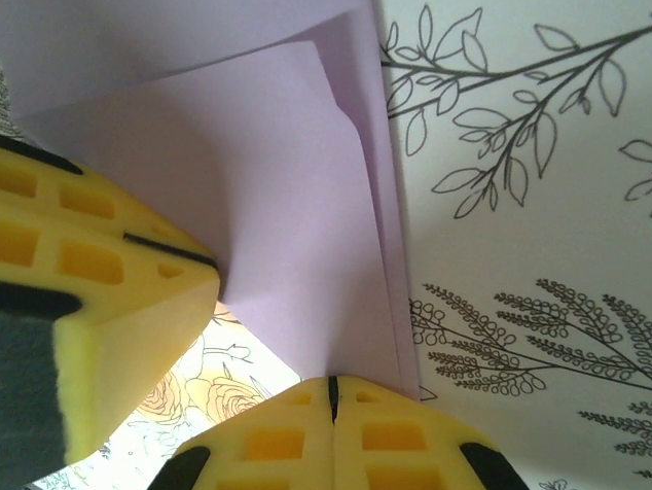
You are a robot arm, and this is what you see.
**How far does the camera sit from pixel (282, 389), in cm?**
10.3

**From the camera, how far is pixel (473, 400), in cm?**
7.9

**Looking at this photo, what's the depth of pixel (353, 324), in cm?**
8.4

